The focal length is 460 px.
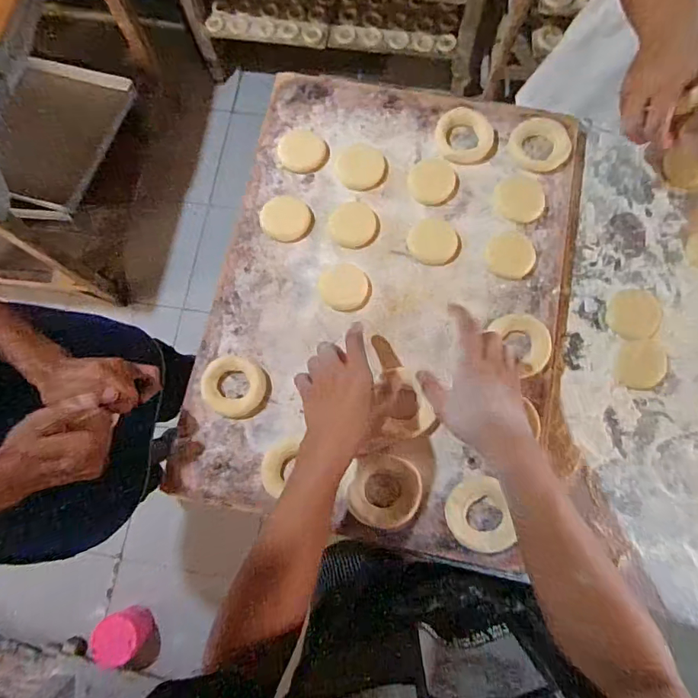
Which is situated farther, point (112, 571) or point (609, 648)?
point (112, 571)

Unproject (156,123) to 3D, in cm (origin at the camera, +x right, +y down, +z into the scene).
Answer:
(-66.1, -77.3, 158.9)

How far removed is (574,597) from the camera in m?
0.40

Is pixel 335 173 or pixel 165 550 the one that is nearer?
pixel 335 173

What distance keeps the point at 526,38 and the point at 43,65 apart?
1425mm

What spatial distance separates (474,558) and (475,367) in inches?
8.82

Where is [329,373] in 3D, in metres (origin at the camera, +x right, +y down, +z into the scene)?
(-0.021, 0.026, 0.493)

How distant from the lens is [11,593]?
4.605 ft

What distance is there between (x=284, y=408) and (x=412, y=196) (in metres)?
0.32

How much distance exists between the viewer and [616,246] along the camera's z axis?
0.63 m

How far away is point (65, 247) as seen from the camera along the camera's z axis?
1453 mm

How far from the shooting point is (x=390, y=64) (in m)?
1.69

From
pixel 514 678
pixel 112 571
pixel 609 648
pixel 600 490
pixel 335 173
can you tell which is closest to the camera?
pixel 514 678

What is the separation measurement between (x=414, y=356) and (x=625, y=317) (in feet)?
0.92

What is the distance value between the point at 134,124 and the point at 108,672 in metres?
1.66

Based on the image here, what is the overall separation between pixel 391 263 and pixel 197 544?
1221mm

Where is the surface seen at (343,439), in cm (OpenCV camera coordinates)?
(-0.6, 8.8, 44.8)

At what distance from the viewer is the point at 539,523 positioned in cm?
42.1

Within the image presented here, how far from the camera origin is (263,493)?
540mm

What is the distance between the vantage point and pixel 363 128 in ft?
2.11

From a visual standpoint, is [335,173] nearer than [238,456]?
No

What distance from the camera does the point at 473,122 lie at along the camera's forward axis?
0.62m

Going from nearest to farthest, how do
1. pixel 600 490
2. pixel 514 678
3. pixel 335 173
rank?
pixel 514 678 → pixel 600 490 → pixel 335 173
